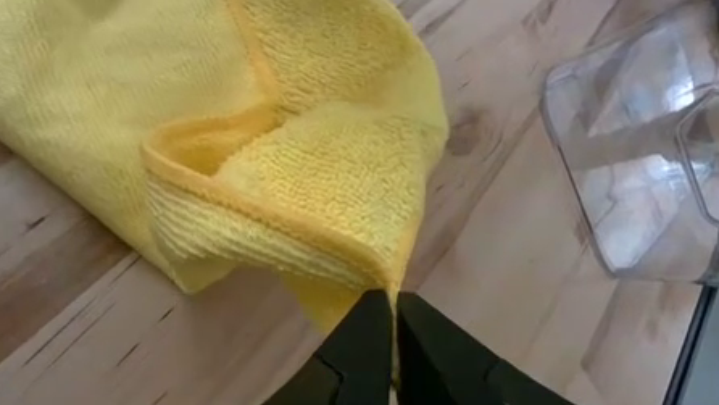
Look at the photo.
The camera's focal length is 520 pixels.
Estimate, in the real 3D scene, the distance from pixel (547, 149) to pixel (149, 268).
roughly 9.7 in
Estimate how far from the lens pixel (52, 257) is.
roughly 6.3 in
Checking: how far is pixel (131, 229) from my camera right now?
roughly 6.6 in
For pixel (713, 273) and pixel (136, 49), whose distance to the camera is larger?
pixel (713, 273)
